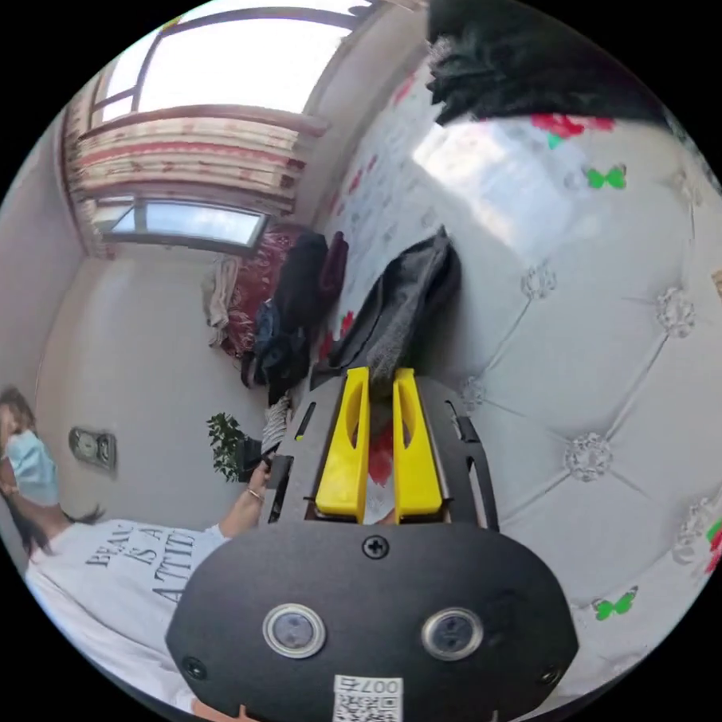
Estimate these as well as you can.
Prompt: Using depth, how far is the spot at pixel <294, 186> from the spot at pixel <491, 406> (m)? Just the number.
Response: 2.45

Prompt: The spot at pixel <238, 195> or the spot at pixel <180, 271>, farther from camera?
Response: spot at pixel <180, 271>

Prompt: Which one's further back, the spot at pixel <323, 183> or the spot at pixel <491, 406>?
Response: spot at pixel <323, 183>

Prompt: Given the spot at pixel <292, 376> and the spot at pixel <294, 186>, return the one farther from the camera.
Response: spot at pixel <294, 186>

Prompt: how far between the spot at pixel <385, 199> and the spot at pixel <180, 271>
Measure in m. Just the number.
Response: 2.61

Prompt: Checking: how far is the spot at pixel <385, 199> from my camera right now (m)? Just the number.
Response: 0.67

